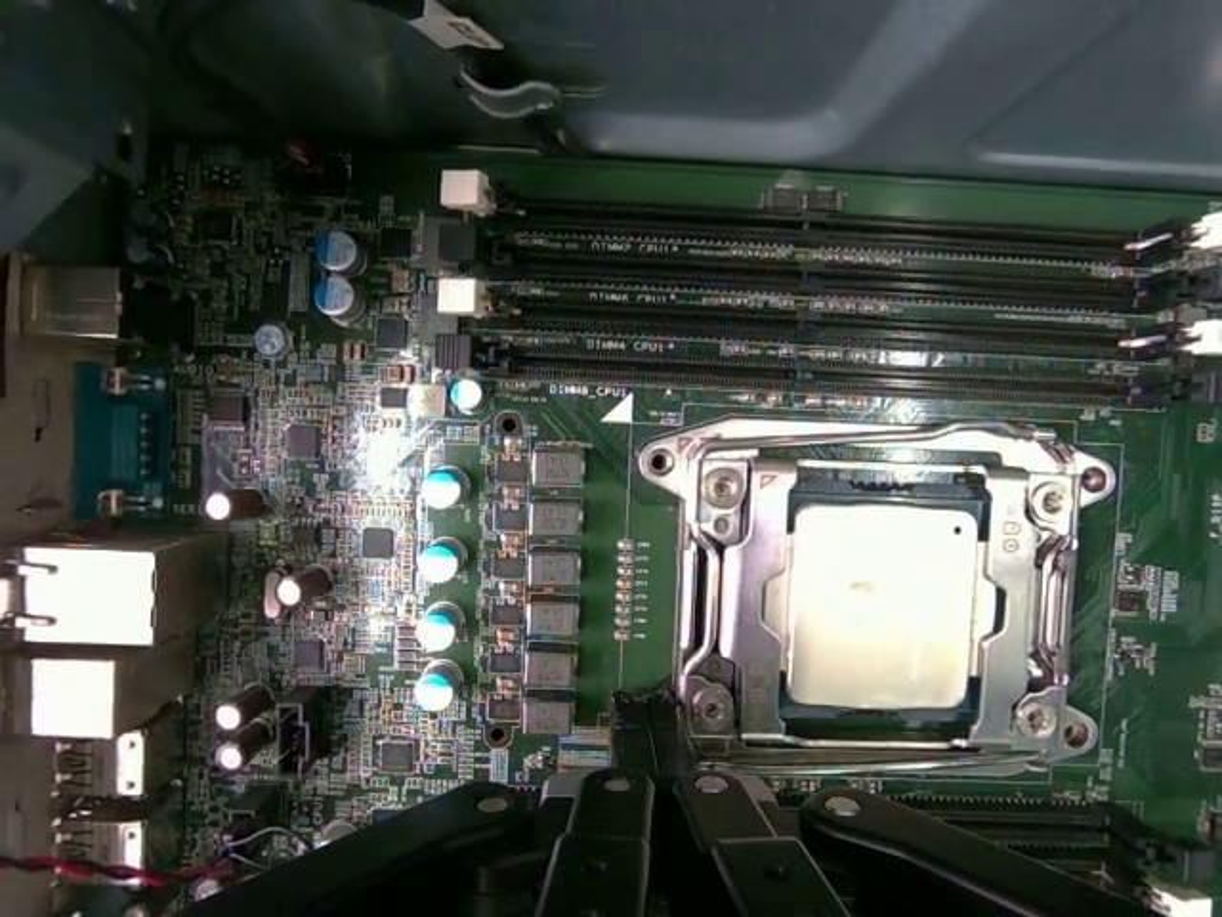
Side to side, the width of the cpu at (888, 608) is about 4.0 centimeters.
